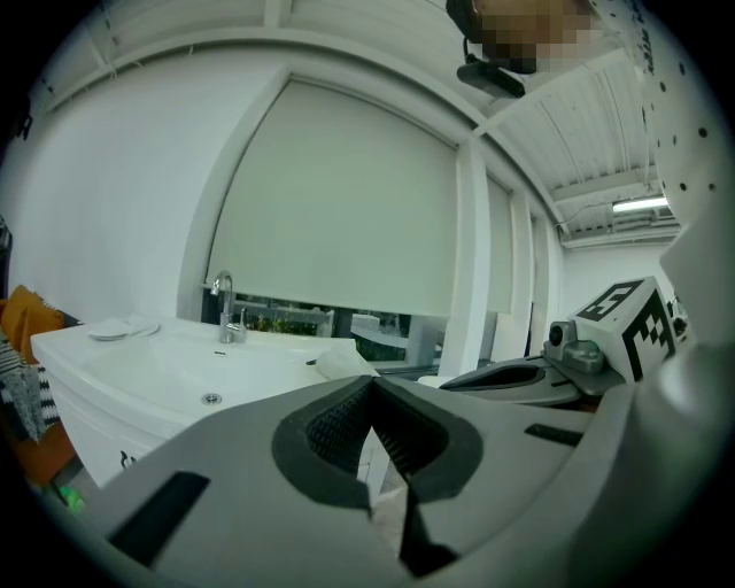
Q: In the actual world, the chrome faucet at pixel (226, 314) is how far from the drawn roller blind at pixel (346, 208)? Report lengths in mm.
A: 787 millimeters
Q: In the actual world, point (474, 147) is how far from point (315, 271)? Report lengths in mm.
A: 1840 millimeters
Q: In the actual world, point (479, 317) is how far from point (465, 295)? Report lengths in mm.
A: 202 millimeters
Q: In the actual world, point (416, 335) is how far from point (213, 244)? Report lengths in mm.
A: 1649 millimeters
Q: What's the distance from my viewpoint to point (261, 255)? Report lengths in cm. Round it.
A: 77 centimeters
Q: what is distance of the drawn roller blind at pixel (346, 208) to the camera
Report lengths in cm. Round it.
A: 92 centimeters
